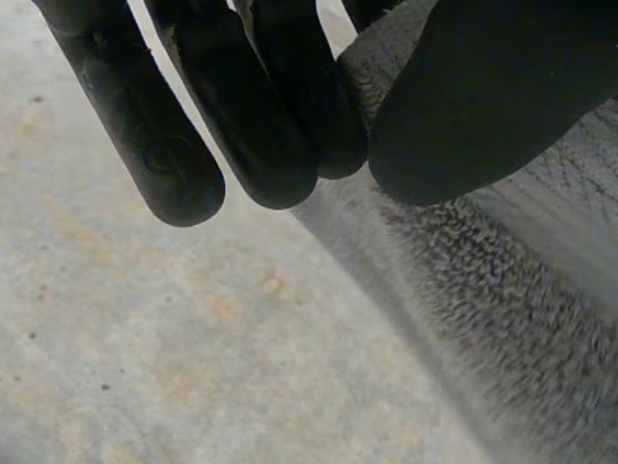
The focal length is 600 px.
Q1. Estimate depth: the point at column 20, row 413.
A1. 0.629 metres

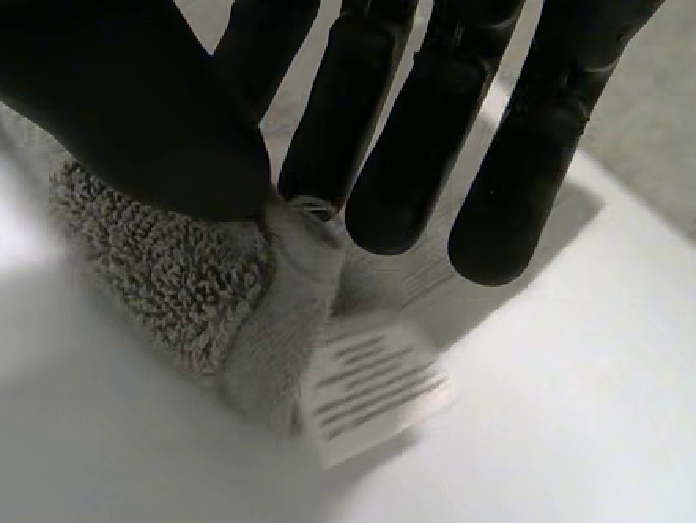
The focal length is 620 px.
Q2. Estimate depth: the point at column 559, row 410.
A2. 0.219 metres

